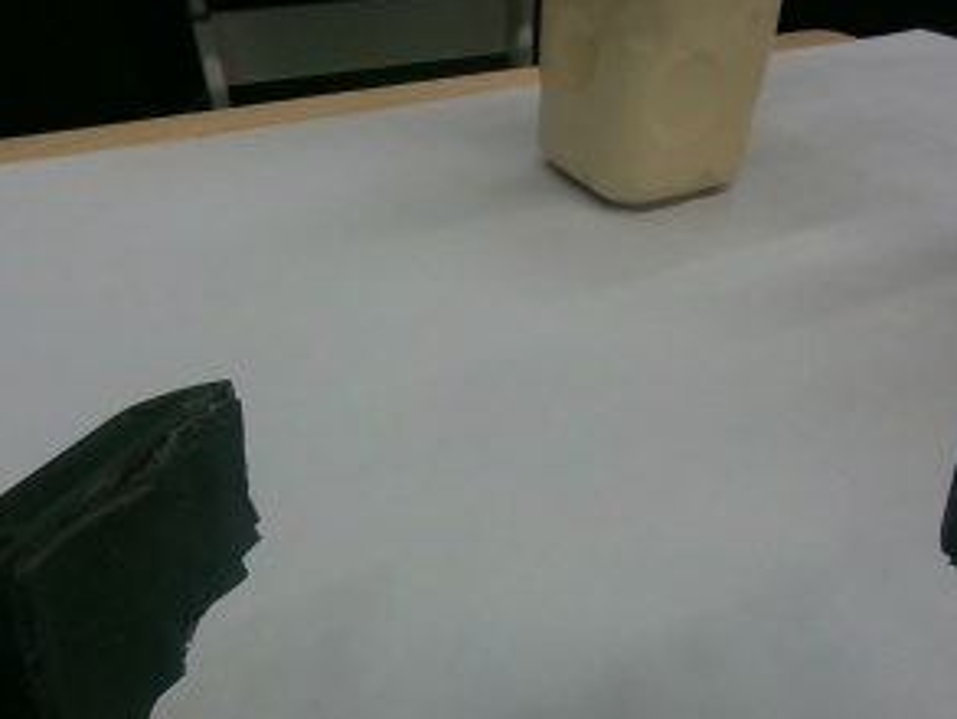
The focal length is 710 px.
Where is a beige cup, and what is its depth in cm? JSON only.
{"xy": [651, 57], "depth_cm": 27.6}
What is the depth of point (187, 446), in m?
0.076
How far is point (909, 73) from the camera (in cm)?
51.0
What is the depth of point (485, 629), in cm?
16.2
